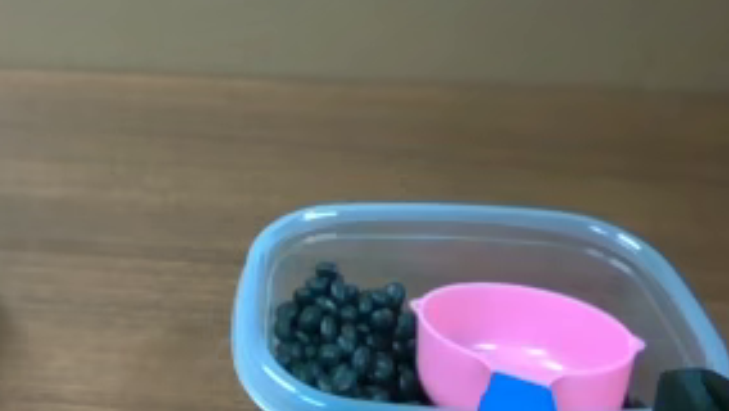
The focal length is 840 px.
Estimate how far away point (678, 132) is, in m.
0.571
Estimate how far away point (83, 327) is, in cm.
38.1
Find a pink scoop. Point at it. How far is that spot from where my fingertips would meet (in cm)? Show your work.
Where the fingertips would meet: at (264, 407), depth ≈ 9.5 cm
Pink scoop: at (522, 332), depth ≈ 32.0 cm
Ahead = object depth - fingertip depth = 32.0 - 9.5 = 22.5 cm
Right of the fingertips ≈ 9.9 cm
Down from the fingertips ≈ 5.4 cm
Straight-line distance = √(ahead² + right² + down²) = √(22.5² + 9.9² + 5.4²) = 25.2 cm
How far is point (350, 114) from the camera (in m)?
0.583
